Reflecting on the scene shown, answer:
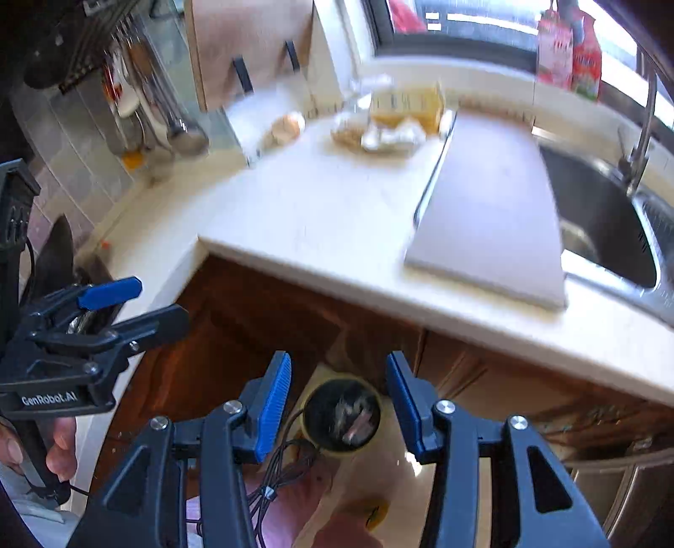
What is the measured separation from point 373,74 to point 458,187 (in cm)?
47.4

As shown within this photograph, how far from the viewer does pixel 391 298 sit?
0.227 metres

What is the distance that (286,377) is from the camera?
4.25 inches

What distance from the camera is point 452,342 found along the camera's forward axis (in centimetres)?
27.4

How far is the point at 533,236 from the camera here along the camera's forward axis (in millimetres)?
210

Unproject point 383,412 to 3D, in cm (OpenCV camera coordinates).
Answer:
(11.9, 32.7, 62.4)

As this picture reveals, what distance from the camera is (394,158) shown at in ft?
1.132

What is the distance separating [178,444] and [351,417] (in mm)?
837

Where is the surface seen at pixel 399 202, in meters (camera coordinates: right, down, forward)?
(0.071, -0.102, 0.286)

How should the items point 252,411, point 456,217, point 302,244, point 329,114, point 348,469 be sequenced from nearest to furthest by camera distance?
point 252,411
point 456,217
point 302,244
point 329,114
point 348,469

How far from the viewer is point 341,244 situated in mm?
269

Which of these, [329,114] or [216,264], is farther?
[329,114]

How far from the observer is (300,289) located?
1.145 feet

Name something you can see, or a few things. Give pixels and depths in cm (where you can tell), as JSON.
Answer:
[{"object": "yellow carton", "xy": [407, 105], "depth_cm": 34.0}, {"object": "steel sink", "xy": [607, 224]}, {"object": "grey cutting board", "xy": [493, 211], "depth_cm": 23.9}, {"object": "white counter", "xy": [320, 219], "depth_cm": 29.9}]

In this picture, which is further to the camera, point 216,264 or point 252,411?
point 216,264

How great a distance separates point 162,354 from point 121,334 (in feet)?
1.094

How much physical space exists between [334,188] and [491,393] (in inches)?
16.36

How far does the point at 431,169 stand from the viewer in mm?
313
